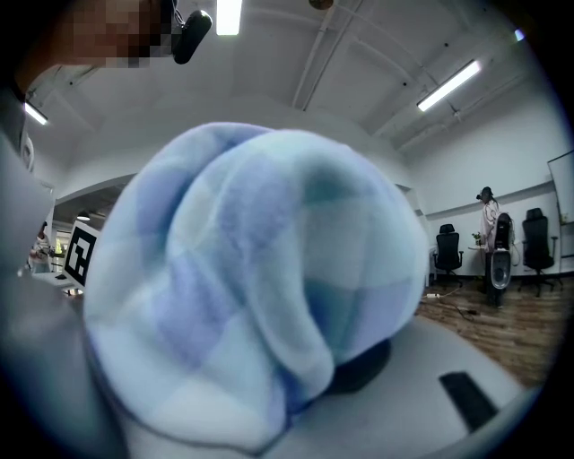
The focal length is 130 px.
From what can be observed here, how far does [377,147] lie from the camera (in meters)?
2.13

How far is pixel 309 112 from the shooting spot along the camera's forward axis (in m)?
1.83

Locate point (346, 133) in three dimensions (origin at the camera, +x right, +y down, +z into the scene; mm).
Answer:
(1136, -1707, 1971)

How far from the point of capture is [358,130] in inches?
81.12

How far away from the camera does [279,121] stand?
171.3cm

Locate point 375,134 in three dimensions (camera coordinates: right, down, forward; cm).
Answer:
(184.1, -189.4, 204.4)

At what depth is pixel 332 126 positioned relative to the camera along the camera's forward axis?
6.263 feet

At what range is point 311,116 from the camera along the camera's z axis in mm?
1833

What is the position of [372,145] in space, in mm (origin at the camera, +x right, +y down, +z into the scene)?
(1756, -1632, 2104)

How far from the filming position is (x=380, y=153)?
2.13 meters

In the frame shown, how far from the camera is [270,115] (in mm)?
1707

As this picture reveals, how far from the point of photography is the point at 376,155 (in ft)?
6.83

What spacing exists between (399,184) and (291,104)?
249.7 centimetres
